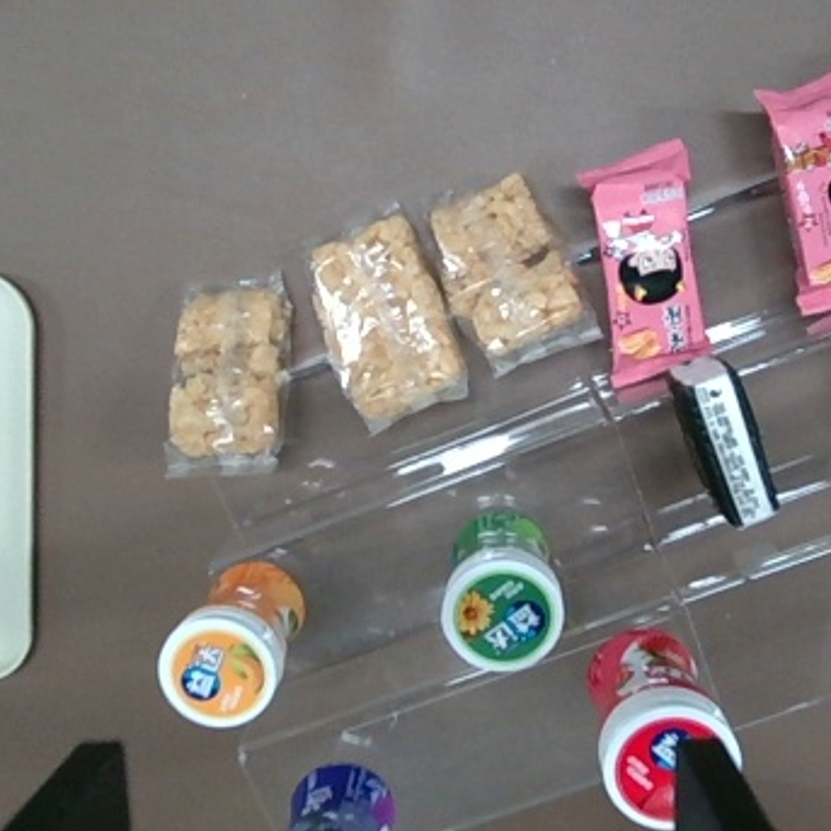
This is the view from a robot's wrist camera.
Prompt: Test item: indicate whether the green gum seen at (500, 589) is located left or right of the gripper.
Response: right

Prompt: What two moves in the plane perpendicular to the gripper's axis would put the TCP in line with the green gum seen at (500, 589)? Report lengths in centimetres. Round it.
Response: right 2, then down 5

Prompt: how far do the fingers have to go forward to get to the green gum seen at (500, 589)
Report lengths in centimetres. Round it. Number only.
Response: 26

